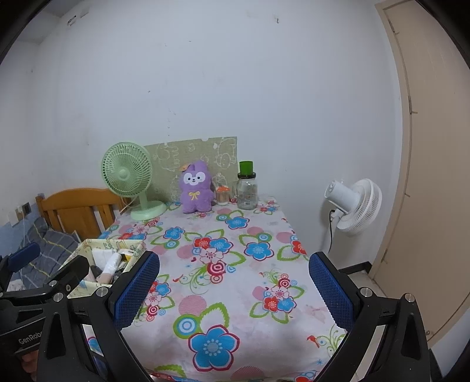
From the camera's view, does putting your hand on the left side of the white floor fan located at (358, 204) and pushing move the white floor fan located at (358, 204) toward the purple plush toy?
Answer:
No
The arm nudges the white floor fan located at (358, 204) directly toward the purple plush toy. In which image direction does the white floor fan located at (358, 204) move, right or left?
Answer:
Left
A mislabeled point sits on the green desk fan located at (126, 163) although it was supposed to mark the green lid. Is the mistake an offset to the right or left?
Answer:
Left
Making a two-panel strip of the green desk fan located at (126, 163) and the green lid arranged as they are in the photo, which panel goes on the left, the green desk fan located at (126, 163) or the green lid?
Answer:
The green desk fan
